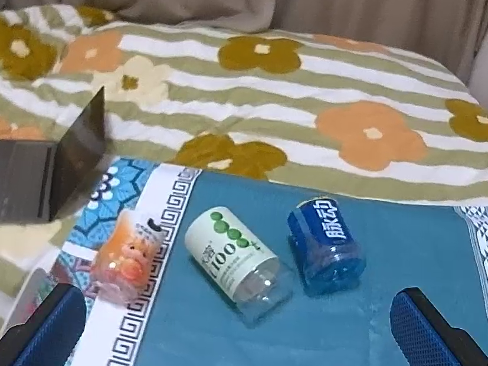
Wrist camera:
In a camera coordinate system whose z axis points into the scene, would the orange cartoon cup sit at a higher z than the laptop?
no
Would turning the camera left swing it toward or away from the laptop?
toward
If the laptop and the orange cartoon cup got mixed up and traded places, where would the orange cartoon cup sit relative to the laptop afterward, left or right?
left
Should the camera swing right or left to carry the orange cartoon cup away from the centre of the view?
right
